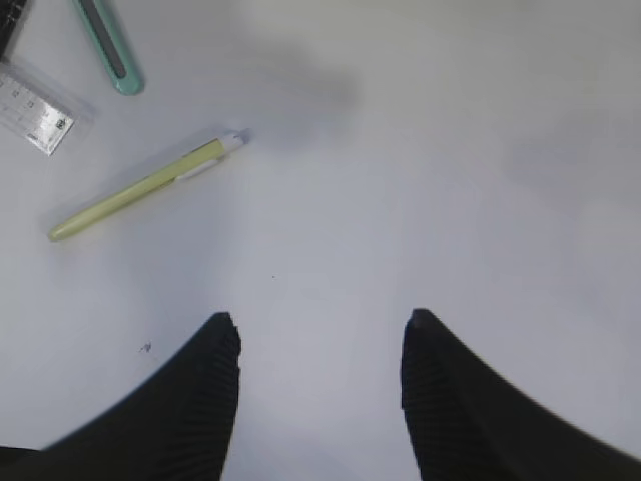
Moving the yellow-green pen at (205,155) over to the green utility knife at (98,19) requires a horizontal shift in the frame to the left.
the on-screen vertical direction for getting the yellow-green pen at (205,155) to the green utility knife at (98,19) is up
